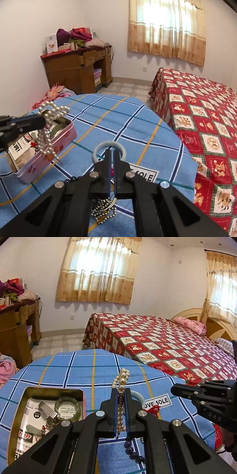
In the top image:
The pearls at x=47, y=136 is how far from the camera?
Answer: 5.4 inches
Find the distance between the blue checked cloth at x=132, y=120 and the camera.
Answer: 12.6 inches
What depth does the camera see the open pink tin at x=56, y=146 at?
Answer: 8.8 inches
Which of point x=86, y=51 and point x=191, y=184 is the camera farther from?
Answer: point x=86, y=51
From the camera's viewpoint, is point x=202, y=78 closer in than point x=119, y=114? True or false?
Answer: false
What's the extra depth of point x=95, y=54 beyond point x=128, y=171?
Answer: 46.2 inches
